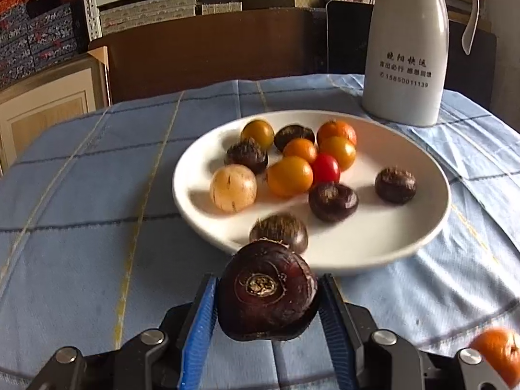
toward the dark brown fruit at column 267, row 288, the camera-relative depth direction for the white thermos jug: closer
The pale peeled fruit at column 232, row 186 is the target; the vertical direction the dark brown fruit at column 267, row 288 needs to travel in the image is up.
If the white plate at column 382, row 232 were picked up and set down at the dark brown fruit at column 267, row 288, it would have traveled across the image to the left.
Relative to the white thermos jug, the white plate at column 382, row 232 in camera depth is closer.
